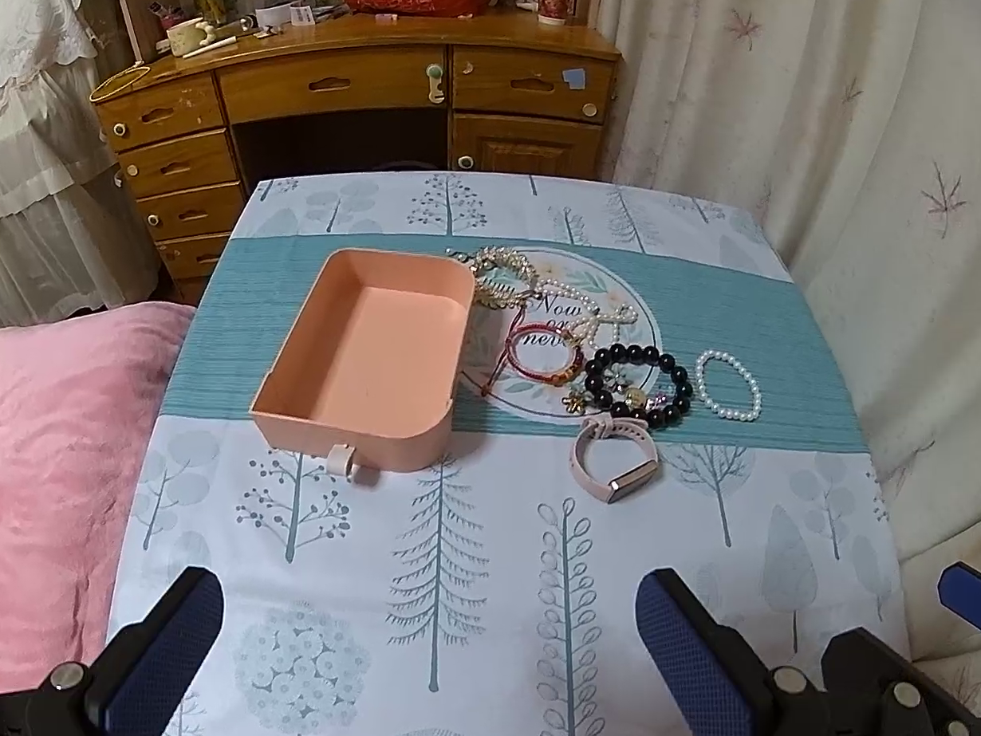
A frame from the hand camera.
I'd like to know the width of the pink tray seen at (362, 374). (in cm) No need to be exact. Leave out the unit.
14
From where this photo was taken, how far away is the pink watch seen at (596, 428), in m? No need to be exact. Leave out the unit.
0.34
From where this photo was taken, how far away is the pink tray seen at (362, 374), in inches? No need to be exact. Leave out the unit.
15
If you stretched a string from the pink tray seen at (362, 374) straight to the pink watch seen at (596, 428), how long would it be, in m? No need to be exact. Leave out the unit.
0.19
